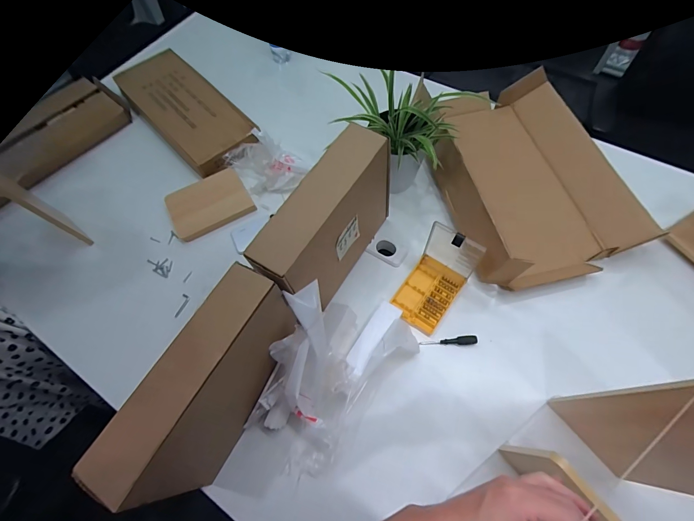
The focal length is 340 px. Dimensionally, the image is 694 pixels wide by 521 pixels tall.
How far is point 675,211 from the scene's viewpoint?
824 millimetres

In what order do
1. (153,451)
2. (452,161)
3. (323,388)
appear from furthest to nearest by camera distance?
(452,161), (323,388), (153,451)

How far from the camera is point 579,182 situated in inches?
32.43

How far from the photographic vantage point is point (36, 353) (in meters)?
0.835

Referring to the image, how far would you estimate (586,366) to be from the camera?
670 mm

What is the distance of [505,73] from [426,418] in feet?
6.454

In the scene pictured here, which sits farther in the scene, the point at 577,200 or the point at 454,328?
the point at 577,200

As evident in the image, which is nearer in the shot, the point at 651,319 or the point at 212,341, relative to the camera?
the point at 212,341

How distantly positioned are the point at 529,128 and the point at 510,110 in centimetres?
8.6

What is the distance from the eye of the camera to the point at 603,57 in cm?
187.3

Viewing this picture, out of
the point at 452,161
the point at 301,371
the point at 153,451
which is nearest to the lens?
the point at 153,451

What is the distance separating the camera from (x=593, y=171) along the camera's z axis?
2.668 feet

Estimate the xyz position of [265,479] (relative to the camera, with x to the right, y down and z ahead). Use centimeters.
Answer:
(-15.4, 41.1, 63.6)

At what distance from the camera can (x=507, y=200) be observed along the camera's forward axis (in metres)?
0.834

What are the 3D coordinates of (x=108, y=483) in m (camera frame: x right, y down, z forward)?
(-0.270, 0.253, 0.385)

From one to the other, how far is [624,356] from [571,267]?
199 mm

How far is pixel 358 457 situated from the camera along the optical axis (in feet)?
2.088

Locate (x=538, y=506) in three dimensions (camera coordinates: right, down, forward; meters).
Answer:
(0.169, 0.218, 0.300)

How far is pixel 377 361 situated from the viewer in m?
0.655

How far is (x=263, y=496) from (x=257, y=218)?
0.601 meters

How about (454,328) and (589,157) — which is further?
(589,157)

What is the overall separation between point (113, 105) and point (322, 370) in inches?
36.51

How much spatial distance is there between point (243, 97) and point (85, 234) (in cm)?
54.9
